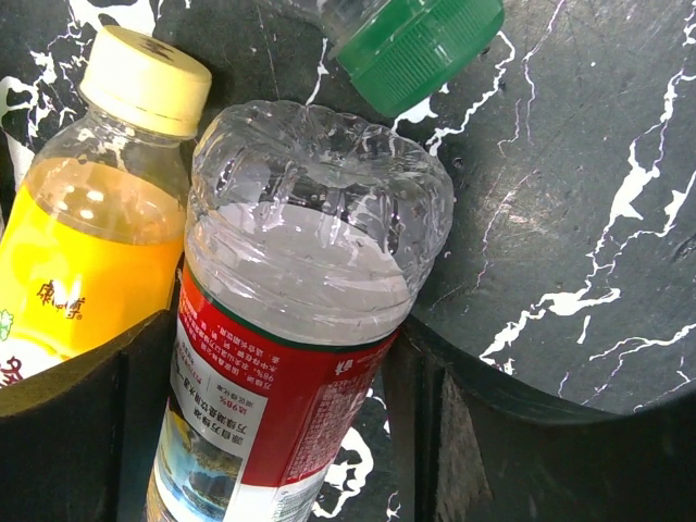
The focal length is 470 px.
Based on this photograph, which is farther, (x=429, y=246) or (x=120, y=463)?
(x=429, y=246)

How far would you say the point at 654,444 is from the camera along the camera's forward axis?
4.1 cm

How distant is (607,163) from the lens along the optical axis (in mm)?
138

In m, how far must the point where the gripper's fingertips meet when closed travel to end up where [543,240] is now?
0.09

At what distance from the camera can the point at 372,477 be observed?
21.4cm

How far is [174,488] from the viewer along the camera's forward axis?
0.422 ft

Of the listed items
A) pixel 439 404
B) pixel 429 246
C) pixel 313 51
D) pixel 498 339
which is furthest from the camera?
pixel 498 339

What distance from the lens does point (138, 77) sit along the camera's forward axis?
0.350 ft

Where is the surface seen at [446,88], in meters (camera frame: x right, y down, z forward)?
(0.027, -0.048, 0.134)

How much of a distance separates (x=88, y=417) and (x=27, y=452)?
19 mm

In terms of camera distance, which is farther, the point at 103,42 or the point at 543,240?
the point at 543,240

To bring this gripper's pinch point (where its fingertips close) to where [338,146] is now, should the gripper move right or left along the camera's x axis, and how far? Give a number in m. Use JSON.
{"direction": "right", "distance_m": 0.020}

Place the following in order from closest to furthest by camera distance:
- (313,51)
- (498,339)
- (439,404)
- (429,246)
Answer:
(439,404) → (429,246) → (313,51) → (498,339)

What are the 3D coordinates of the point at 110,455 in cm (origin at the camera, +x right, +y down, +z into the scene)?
(-4.7, 3.8, 8.8)

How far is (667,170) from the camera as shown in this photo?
5.40 inches

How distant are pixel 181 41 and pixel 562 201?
0.400 ft

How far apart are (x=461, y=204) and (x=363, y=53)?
0.07 meters

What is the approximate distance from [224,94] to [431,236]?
0.08 m

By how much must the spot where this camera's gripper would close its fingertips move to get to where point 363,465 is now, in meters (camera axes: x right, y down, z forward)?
(0.029, 0.073, 0.063)

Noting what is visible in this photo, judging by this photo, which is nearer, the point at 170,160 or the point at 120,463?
the point at 120,463

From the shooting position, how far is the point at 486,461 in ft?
0.22

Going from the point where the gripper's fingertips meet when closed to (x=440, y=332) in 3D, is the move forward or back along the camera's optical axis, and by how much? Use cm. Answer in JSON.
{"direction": "forward", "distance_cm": 2.4}

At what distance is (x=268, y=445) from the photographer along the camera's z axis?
0.12 metres

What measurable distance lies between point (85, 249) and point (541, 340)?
0.15m

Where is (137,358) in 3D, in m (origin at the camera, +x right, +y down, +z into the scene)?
(-0.048, 0.022, 0.103)

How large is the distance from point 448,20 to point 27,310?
12.4 cm

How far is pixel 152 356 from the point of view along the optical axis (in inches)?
4.48
